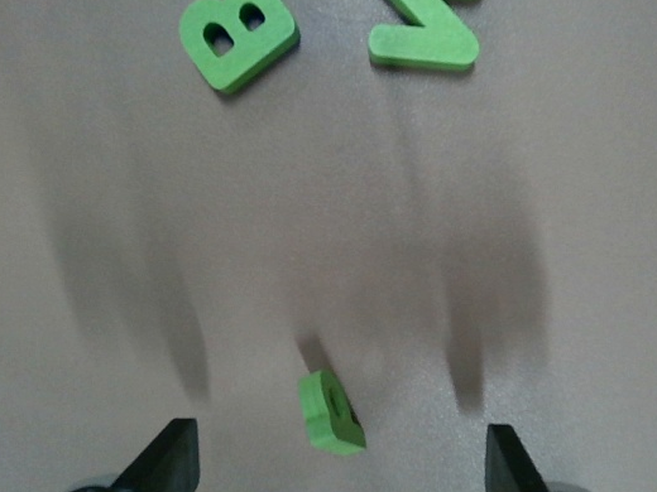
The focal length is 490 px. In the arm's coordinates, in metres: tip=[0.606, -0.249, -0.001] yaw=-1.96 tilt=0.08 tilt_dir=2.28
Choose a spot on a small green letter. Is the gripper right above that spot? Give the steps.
Small green letter: pixel (330, 411)
Where the gripper would land: (343, 446)
Error right in the image ≈ -0.001 m
Error up in the image ≈ 0.019 m
Image right, in the arm's axes = (cos(yaw), sin(yaw)) = (cos(-1.96), sin(-1.96)) = (-0.379, -0.925)
Image up, in the arm's axes = (-sin(yaw), cos(yaw)) = (0.925, -0.379)
Move = error right × image right + error up × image up = -0.001 × (-0.379, -0.925) + 0.019 × (0.925, -0.379) = (0.018, -0.006) m
Target = tip + move = (0.606, -0.249) + (0.018, -0.006) = (0.624, -0.255) m
Distance to move = √(0.018² + (-0.006)²) = 0.019 m
Lined up (within 0.02 m)? 0.019 < 0.02, so yes
